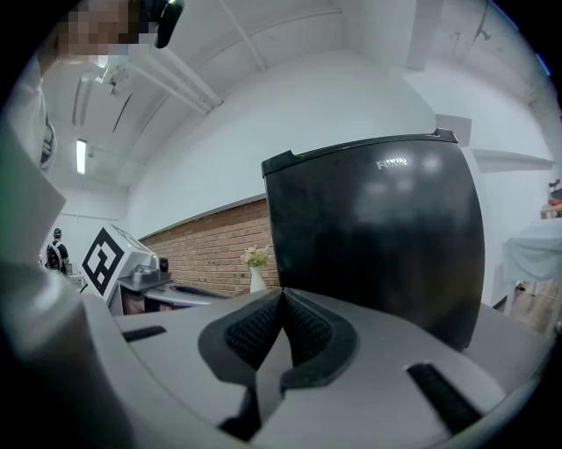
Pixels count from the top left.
Looking at the spot at (332, 171) and the spot at (206, 115), the camera sits closer to the spot at (332, 171).
The actual distance between the door seen at (378, 229) and the spot at (206, 115) is close to 216.7 centimetres.
Of the spot at (205, 253) and the door seen at (378, 229), the camera is closer to the door seen at (378, 229).
The estimated depth of the spot at (212, 247) from the camera is 121.8 centimetres.
